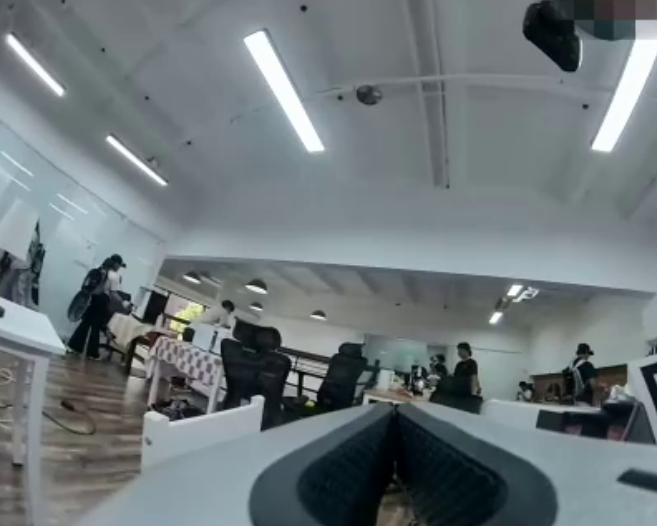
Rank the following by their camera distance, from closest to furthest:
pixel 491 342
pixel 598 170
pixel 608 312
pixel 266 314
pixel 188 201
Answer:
pixel 598 170 → pixel 608 312 → pixel 491 342 → pixel 188 201 → pixel 266 314

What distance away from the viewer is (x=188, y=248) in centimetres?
496.2

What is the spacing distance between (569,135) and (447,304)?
4.148 meters

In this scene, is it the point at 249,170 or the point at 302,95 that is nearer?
the point at 302,95

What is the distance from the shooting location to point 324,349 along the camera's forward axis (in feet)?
18.641

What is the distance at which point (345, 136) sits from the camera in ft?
10.224

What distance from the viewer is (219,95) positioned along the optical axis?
119.36 inches

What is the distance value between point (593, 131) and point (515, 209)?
1295mm

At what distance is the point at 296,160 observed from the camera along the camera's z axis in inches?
149.05

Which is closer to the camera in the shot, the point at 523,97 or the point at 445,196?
the point at 523,97

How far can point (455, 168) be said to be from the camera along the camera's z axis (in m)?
2.756

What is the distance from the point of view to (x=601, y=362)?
2.229 metres

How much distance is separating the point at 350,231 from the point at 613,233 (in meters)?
3.465

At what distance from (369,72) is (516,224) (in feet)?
7.884

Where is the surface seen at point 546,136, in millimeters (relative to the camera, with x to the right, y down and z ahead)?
(2205, -1431, 1876)

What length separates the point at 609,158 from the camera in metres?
1.563

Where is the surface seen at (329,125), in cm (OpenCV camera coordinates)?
(-4.7, -173.6, 302.9)

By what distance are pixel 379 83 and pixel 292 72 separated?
4.129ft

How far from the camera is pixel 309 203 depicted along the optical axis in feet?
13.002

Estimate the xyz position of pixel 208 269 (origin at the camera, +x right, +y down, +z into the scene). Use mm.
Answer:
(-3001, 137, 6258)

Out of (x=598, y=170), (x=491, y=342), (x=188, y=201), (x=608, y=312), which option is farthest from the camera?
(x=188, y=201)

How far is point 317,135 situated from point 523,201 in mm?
2565

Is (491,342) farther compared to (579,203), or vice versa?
(491,342)
